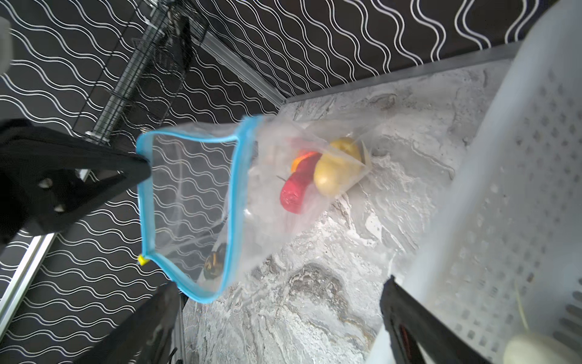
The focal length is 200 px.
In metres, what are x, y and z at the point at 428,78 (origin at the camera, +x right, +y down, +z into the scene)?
(0.213, -0.132, 0.293)

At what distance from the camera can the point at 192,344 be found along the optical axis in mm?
513

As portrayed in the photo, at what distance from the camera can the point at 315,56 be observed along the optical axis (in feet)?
1.523

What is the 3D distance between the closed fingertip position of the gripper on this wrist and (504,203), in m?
0.150

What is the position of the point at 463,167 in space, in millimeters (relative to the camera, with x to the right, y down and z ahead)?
(115, -5, 128)

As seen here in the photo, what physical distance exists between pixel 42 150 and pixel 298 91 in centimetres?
59.3

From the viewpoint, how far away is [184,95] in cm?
61.1

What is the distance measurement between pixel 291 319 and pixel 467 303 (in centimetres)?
24.7

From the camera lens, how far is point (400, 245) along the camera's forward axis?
236mm

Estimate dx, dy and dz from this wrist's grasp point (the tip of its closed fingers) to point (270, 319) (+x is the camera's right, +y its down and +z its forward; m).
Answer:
(-0.016, 0.178, 0.251)

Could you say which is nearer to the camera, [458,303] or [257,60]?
[458,303]

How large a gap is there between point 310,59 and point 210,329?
25.11 inches

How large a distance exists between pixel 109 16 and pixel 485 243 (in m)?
0.780

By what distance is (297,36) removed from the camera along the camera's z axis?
0.437 m

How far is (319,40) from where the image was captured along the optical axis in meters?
0.416

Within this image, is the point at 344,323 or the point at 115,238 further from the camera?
the point at 115,238

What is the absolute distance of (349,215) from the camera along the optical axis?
0.306 metres

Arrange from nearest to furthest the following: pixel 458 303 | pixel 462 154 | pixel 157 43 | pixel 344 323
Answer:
pixel 458 303
pixel 462 154
pixel 344 323
pixel 157 43

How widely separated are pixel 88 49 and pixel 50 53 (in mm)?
72

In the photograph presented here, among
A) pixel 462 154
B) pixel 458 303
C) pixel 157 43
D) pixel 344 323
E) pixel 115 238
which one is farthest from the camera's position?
pixel 115 238

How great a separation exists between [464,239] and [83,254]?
2.612ft

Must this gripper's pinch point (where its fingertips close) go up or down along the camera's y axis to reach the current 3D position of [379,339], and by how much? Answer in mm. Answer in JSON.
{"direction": "down", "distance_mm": 45}

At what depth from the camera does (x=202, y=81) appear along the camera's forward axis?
0.628 metres

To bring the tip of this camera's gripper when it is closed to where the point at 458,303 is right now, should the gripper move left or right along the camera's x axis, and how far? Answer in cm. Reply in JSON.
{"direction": "right", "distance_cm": 11.3}

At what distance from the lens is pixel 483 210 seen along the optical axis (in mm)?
123

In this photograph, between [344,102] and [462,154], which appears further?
[344,102]

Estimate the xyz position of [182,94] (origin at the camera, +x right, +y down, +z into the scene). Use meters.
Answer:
(-0.293, -0.227, 0.607)
